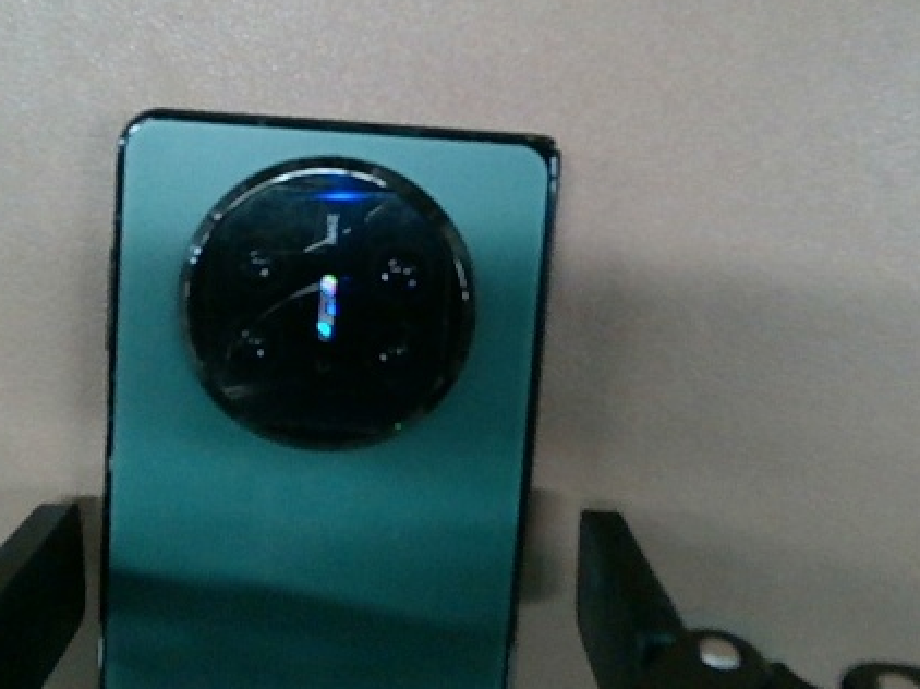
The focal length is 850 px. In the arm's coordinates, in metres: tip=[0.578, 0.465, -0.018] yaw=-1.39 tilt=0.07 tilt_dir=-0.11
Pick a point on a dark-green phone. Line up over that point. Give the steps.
Dark-green phone: at (325, 441)
Spot straight below the gripper: (337, 530)
Error right in the image ≈ 0.000 m
Error up in the image ≈ 0.026 m
Image right, in the arm's axes = (cos(yaw), sin(yaw)) = (cos(-1.39), sin(-1.39)) = (0.180, -0.984)
Image up, in the arm's axes = (-sin(yaw), cos(yaw)) = (0.984, 0.180)
Move = error right × image right + error up × image up = 0.000 × (0.180, -0.984) + 0.026 × (0.984, 0.180) = (0.026, 0.005) m
New position = tip + move = (0.578, 0.465) + (0.026, 0.005) = (0.604, 0.470) m
Distance to move = √(0.026² + 0.005²) = 0.026 m
Already lined up (within 0.02 m)? 0.026 ≥ 0.02, so no
